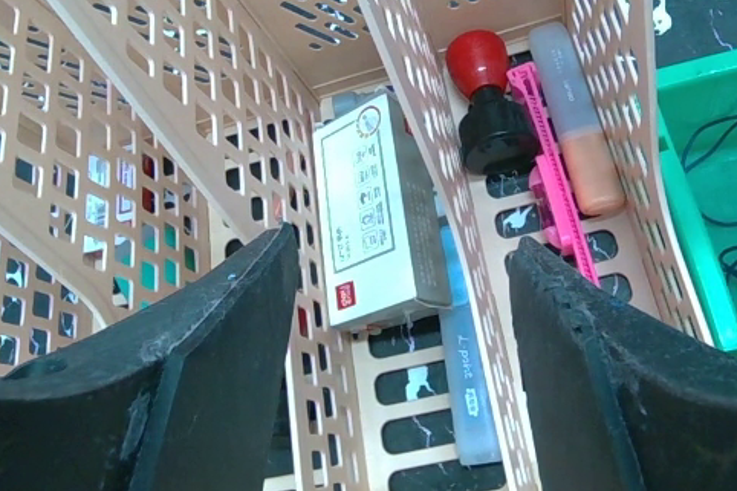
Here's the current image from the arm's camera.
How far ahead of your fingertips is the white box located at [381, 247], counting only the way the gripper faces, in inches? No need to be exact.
4 in
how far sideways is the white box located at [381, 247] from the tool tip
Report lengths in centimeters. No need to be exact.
left 1 cm
